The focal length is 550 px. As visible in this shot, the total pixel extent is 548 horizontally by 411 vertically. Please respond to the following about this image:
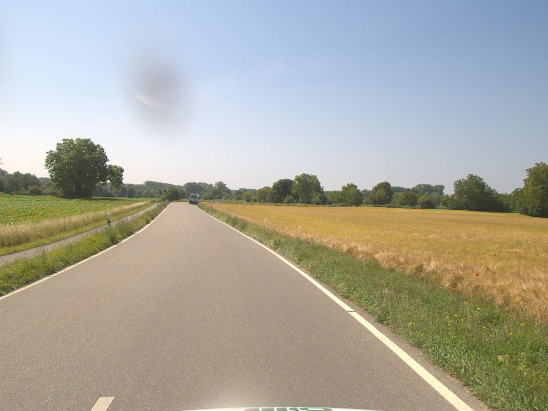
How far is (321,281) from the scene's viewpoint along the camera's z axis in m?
11.6

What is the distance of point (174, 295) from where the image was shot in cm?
975

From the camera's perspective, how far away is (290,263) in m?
15.4

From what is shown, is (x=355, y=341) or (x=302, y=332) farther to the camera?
(x=302, y=332)

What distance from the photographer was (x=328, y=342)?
20.9 ft

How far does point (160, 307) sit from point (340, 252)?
1013 cm

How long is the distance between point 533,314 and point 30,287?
29.6 ft

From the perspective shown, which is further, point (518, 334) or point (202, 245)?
point (202, 245)

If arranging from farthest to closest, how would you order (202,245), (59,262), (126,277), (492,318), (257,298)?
(202,245) > (59,262) > (126,277) > (257,298) > (492,318)

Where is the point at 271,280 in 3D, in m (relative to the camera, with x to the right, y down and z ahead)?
(-0.05, 1.53, 11.86)

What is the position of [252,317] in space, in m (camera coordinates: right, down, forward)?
(-0.30, 1.50, 7.78)

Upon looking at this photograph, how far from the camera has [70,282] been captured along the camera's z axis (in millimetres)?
11496

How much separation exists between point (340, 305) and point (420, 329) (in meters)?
2.42

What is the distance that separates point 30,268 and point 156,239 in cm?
1214

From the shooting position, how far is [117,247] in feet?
67.3

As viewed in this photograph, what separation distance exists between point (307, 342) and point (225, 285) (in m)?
4.72

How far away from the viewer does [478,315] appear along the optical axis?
7.34 m

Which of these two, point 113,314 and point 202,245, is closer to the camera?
point 113,314

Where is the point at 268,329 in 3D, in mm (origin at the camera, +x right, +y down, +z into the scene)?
(-68, 1492, 6995)

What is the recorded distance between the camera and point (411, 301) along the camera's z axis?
27.5 feet

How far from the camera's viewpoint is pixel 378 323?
7.48 meters

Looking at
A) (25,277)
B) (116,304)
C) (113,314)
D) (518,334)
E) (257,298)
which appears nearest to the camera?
(518,334)

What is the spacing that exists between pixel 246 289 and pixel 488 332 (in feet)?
16.2
